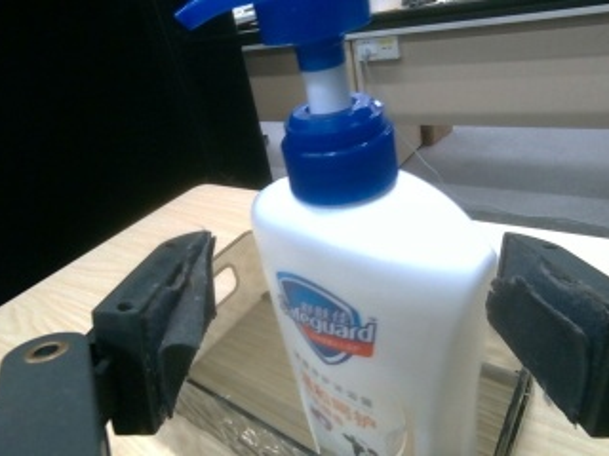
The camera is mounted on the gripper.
For point (547, 94) versus point (446, 232), closer to the camera is point (446, 232).
The distance between the lens and point (191, 124) is 1.50 m.
Of point (139, 426) and point (377, 128), the one farther from the camera is point (377, 128).
Looking through the camera, point (431, 88) is about 1.49 m away.
Point (446, 232) and point (191, 124) sit about 1.50 m from each other.
The distance of point (377, 128) from point (139, 426) is about 0.09 m.
Point (547, 94) lies at a distance from point (94, 175) of about 1.47 m.
Along the camera's viewing axis, point (94, 175) is 1.33 m out.
